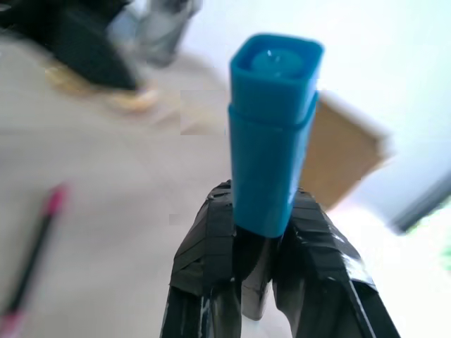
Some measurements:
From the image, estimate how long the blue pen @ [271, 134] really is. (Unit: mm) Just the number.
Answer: 42
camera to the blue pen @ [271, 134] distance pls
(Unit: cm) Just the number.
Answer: 5
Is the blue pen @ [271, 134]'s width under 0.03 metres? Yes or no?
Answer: Yes.
